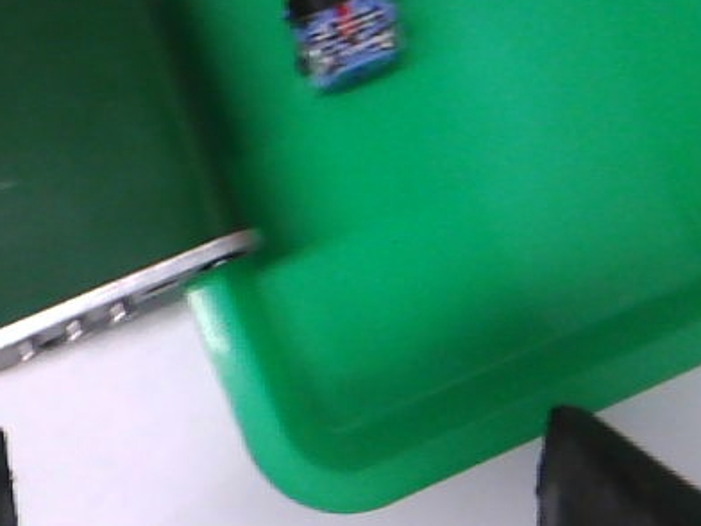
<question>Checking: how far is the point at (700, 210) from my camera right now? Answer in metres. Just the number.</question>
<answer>0.342</answer>
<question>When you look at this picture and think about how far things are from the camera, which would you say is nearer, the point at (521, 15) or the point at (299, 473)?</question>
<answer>point at (299, 473)</answer>
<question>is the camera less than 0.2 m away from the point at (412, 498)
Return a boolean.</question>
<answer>False</answer>
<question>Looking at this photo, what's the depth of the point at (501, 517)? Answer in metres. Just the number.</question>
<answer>0.323</answer>
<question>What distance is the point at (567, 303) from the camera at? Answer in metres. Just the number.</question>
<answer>0.332</answer>
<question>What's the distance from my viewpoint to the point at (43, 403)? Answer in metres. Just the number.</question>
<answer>0.312</answer>
